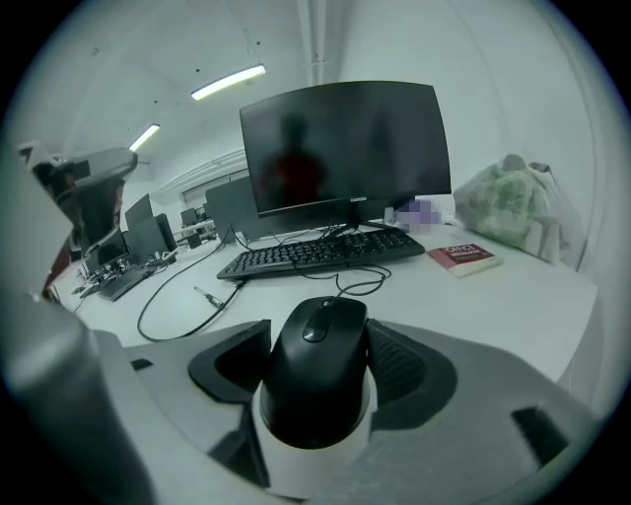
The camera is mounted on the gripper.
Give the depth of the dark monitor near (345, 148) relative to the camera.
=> In camera coordinates, the dark monitor near (345, 148) has a depth of 13.9 inches.
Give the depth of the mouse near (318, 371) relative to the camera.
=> In camera coordinates, the mouse near (318, 371) has a depth of 3.0 inches.
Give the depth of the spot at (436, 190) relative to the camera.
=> In camera coordinates, the spot at (436, 190) has a depth of 14.2 inches.
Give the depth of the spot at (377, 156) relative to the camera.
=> In camera coordinates, the spot at (377, 156) has a depth of 13.9 inches.
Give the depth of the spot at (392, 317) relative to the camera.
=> In camera coordinates, the spot at (392, 317) has a depth of 6.3 inches.
